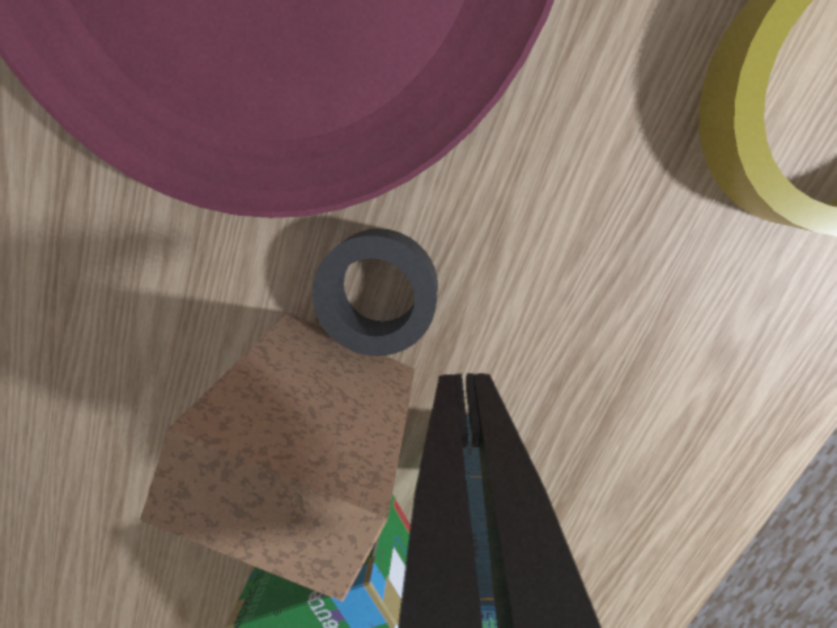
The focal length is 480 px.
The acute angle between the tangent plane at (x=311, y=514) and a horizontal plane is 0 degrees.
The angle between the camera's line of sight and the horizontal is 71 degrees.
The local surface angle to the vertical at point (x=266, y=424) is 0 degrees.
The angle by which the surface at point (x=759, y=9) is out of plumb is 0 degrees.
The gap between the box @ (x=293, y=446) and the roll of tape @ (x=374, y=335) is 0.4 cm.
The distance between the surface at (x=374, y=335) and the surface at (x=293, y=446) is 6.7 cm.
